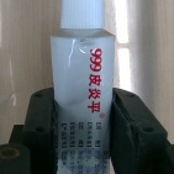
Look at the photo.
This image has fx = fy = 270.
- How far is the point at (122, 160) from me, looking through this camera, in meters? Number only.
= 0.085
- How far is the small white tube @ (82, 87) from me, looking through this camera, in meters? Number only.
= 0.087
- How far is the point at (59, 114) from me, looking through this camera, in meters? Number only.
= 0.091
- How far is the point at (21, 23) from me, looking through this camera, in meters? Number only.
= 0.142
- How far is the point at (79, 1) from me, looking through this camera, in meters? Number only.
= 0.086
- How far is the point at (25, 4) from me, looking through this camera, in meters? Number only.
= 0.141
